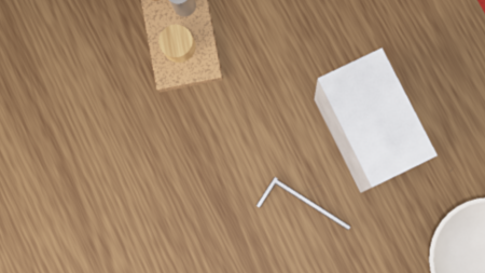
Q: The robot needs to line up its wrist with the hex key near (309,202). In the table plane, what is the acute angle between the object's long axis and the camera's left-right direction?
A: 33 deg
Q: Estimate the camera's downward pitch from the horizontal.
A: 79 deg
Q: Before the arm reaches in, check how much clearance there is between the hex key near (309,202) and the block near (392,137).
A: 2.8 cm
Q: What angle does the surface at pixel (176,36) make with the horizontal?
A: 0 deg
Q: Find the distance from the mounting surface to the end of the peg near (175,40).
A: 1.4 cm
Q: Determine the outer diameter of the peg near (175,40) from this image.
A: 2.8 cm
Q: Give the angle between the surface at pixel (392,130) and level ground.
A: 0 deg
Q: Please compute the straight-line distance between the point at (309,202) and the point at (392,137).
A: 9.5 cm
